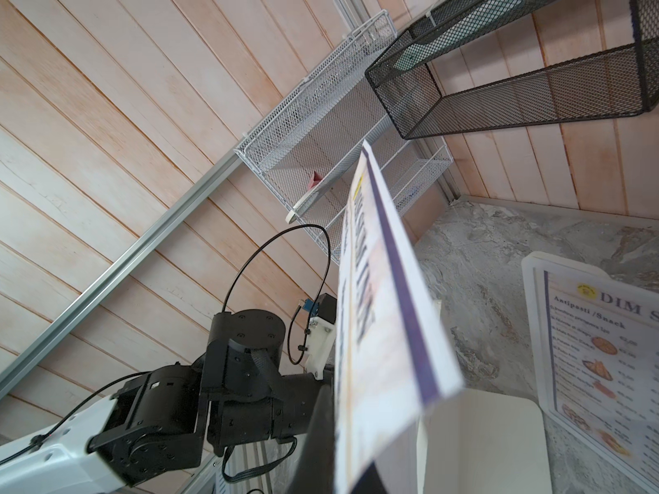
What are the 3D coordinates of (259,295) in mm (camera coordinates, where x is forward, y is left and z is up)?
(636, 160, -103)

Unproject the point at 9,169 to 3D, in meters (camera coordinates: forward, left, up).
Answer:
(0.444, 0.502, 0.113)

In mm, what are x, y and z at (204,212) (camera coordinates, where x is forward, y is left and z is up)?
(557, 248, 65)

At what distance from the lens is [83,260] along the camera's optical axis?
1.662 ft

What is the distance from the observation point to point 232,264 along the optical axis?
600 mm

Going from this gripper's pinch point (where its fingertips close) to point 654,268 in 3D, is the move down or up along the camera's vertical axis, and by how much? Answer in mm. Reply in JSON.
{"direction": "up", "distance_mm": 23}

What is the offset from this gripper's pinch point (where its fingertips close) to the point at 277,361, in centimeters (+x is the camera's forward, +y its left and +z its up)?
(16.1, 5.1, -4.9)

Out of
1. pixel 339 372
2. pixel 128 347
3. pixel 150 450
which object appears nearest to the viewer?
pixel 339 372

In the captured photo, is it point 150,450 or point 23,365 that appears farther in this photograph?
point 23,365

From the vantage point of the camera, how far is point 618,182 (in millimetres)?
420

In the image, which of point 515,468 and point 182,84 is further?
point 182,84

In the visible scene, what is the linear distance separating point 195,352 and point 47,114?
471 mm

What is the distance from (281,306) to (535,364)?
19.57 inches

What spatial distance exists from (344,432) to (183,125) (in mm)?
577

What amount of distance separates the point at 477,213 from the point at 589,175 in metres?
0.205

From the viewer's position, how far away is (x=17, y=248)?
47.0cm

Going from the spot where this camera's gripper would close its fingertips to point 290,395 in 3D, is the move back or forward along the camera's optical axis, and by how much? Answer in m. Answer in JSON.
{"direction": "forward", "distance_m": 0.171}

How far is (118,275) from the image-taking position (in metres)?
0.513

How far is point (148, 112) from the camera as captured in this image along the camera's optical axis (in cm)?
49.0

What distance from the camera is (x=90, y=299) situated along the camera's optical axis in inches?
20.09

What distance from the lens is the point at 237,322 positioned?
0.258 metres

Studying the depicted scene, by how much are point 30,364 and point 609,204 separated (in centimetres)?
102.6

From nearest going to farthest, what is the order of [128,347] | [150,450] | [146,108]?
1. [150,450]
2. [146,108]
3. [128,347]

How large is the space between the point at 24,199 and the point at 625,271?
3.001 ft

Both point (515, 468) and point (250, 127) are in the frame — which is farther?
point (250, 127)

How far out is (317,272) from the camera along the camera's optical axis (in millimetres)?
675

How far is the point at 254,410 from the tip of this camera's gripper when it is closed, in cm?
19.9
